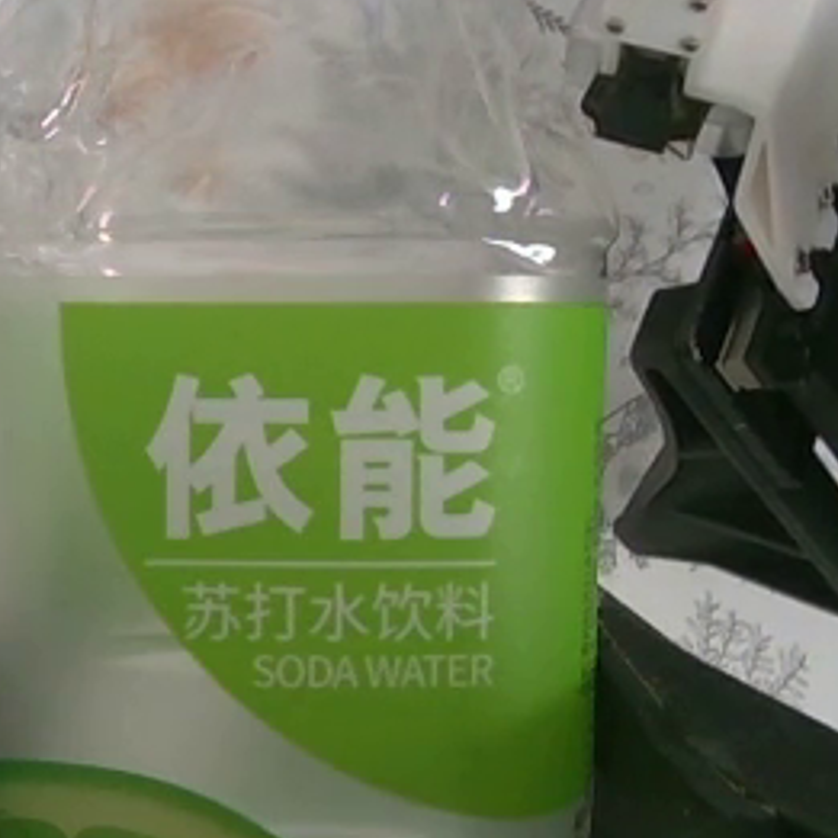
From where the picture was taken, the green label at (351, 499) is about 93 millimetres away.
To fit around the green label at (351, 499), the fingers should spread 37 millimetres.
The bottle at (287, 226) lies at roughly 94 millimetres from the camera.
